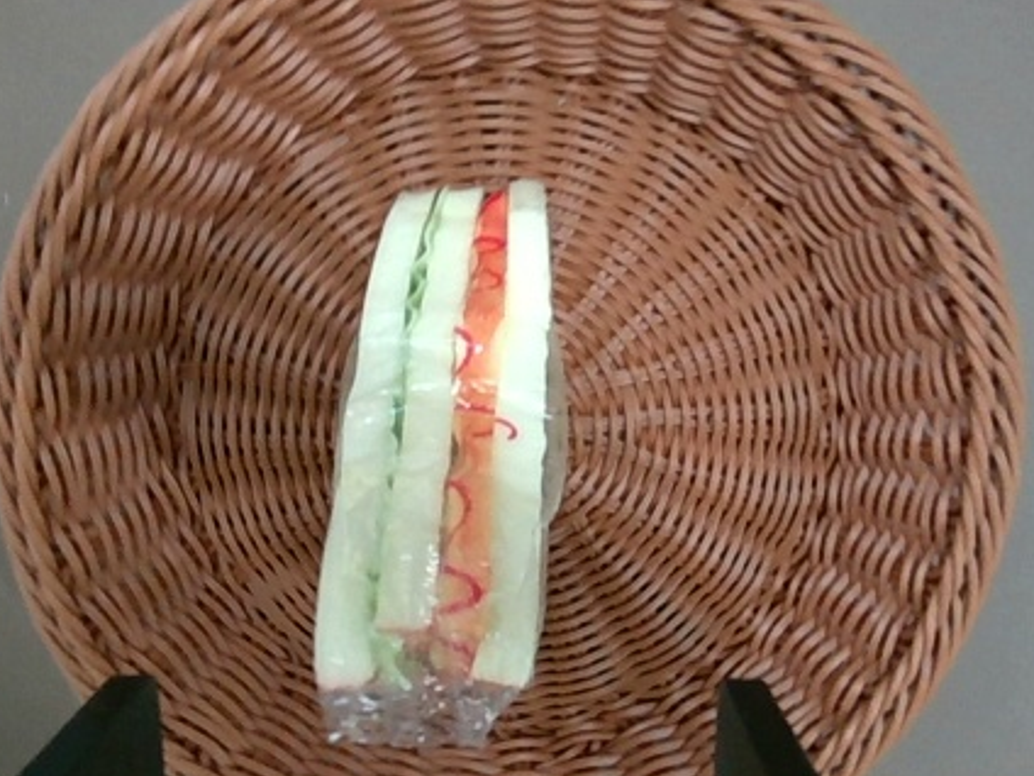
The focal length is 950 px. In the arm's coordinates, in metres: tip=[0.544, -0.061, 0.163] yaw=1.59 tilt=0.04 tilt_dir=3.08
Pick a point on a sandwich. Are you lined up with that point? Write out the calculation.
Sandwich: at (445, 464)
Where the gripper would land: (458, 613)
Offset right in the image: about -0.003 m
Offset up in the image: about 0.027 m
Image right, in the arm's axes = (cos(yaw), sin(yaw)) = (cos(1.59), sin(1.59)) = (-0.019, 1.000)
Image up, in the arm's axes = (-sin(yaw), cos(yaw)) = (-1.000, -0.019)
Move = offset right * image right + offset up * image up = -0.003 * (-0.019, 1.000) + 0.027 * (-1.000, -0.019) = (-0.027, -0.004) m
Target = tip + move = (0.544, -0.061) + (-0.027, -0.004) = (0.517, -0.065) m
Distance to move = sqrt((-0.027)^2 + (-0.004)^2) = 0.027 m
Lined up (within 0.02 m)? 0.027 >= 0.02, so no
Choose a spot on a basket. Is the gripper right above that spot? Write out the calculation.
Basket: at (776, 281)
Where the gripper would land: (458, 613)
Offset right in the image: about 0.097 m
Offset up in the image: about 0.068 m
Image right, in the arm's axes = (cos(yaw), sin(yaw)) = (cos(1.59), sin(1.59)) = (-0.019, 1.000)
Image up, in the arm's axes = (-sin(yaw), cos(yaw)) = (-1.000, -0.019)
Move = offset right * image right + offset up * image up = 0.097 * (-0.019, 1.000) + 0.068 * (-1.000, -0.019) = (-0.070, 0.096) m
Target = tip + move = (0.544, -0.061) + (-0.070, 0.096) = (0.474, 0.035) m
Distance to move = sqrt((-0.070)^2 + 0.096^2) = 0.119 m
Lined up (within 0.02 m)? 0.119 >= 0.02, so no
